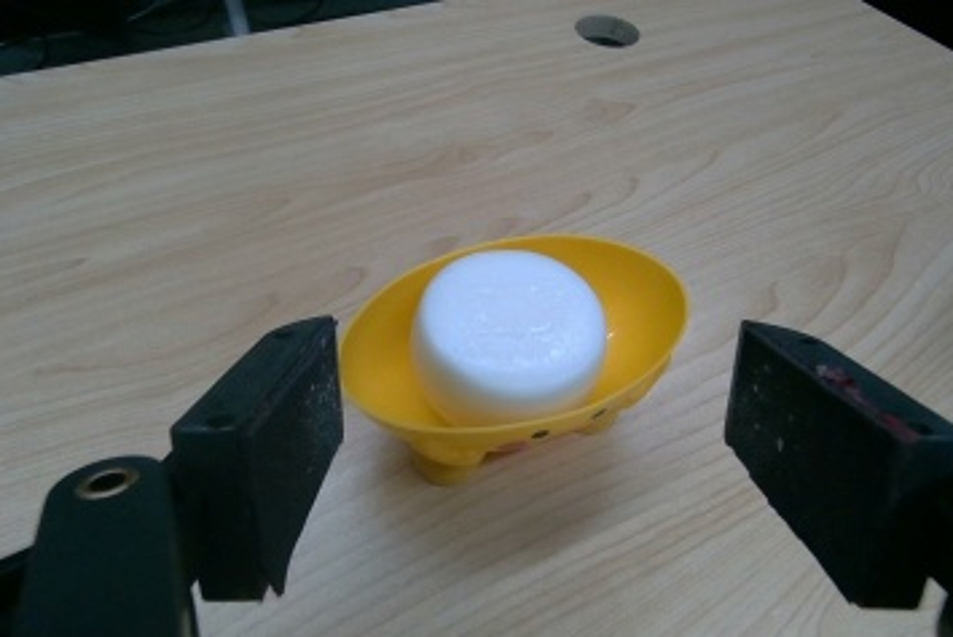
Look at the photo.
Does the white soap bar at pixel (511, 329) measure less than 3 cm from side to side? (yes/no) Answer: No
